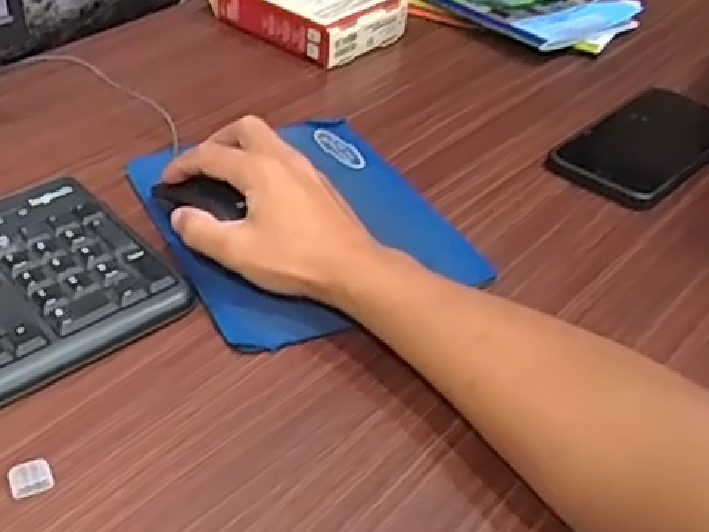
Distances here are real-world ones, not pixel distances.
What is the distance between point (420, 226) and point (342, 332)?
11.8cm

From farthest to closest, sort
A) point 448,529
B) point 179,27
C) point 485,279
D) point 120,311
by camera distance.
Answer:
point 179,27, point 485,279, point 120,311, point 448,529

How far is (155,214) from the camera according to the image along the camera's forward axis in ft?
1.791

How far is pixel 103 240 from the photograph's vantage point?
19.52 inches

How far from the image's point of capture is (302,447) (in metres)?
0.422

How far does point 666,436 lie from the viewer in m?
0.367

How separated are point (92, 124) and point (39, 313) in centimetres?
22.1

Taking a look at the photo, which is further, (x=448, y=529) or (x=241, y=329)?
(x=241, y=329)

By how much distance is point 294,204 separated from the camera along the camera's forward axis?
47.6 centimetres

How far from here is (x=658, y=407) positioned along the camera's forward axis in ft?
1.239

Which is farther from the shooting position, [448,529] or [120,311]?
[120,311]

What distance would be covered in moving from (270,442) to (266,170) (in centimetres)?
15.6

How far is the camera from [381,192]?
0.597 m

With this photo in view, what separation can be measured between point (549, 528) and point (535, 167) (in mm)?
311

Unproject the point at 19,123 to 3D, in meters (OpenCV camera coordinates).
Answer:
(-0.253, -0.108, 0.619)

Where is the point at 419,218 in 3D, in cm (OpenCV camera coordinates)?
(4.1, -3.1, 57.2)

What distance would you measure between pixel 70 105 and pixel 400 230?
27.0cm

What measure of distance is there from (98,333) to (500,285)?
24.0 centimetres

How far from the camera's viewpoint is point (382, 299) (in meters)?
0.442

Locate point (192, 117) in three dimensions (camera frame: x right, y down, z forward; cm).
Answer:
(-14.3, -13.1, 73.8)

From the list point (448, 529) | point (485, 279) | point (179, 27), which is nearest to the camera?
point (448, 529)

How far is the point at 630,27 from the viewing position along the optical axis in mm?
847
